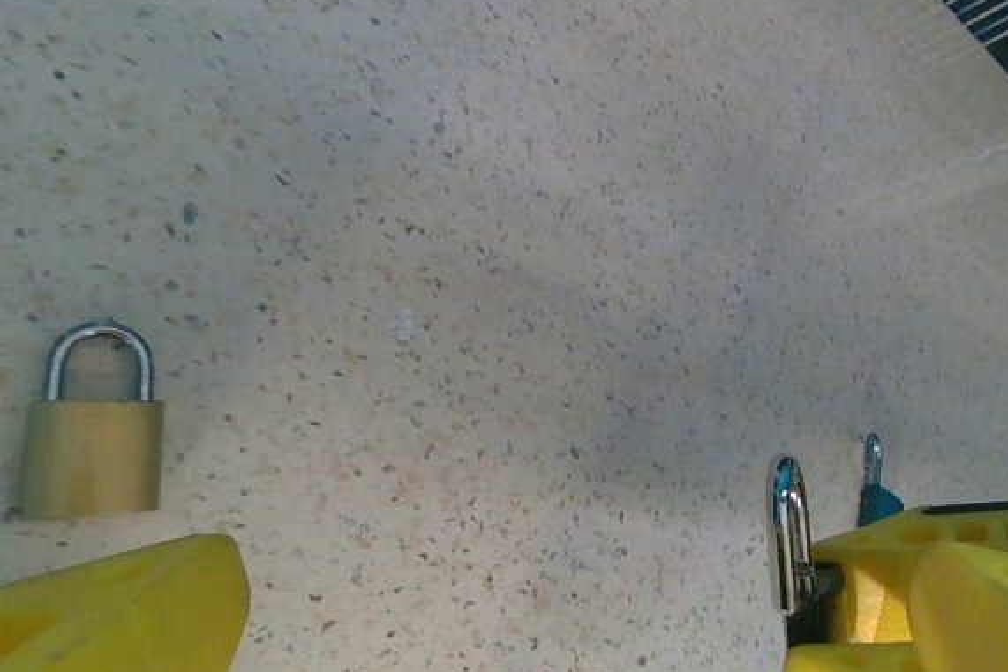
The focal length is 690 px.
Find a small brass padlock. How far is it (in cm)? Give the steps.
Location: (92, 450)
Edge pixels: (89, 513), (98, 323)
Span in the image = sqrt((98 - 89)**2 + (513 - 323)**2) = 190 px
Physical span ~ 4.2 cm
Distance from the camera = focal length * physical span / span in the image = 690 * 4.2 / 190 = 15.3 cm
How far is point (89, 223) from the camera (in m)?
0.160
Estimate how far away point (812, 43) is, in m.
0.417
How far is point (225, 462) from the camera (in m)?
0.167
